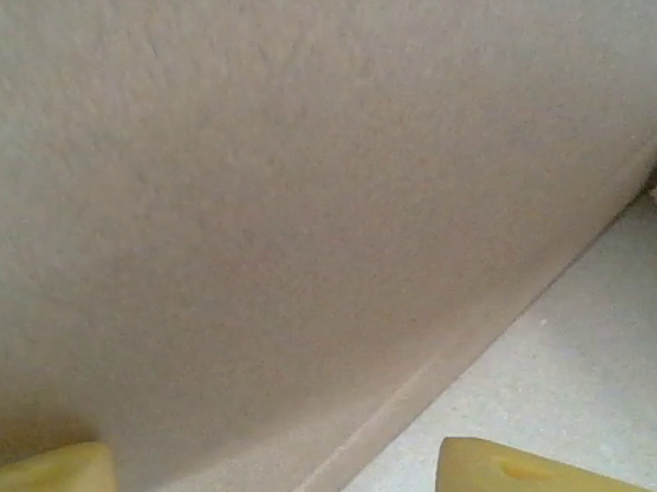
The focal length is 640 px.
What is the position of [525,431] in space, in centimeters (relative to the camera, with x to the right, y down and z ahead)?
(6.1, 5.8, 20.9)

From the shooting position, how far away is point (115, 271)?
81mm

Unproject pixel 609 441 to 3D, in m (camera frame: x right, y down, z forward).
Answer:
(0.085, 0.059, 0.204)

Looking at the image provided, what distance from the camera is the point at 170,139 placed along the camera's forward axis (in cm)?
7.3

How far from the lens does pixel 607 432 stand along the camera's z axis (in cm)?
20.5

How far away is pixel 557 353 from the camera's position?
0.211 metres

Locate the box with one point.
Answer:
(232,135)

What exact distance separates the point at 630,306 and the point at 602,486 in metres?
0.147

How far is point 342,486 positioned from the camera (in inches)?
8.24

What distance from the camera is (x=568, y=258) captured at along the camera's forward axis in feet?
0.668

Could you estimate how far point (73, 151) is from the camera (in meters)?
0.066

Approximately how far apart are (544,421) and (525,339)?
26 millimetres

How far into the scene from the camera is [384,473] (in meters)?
0.215
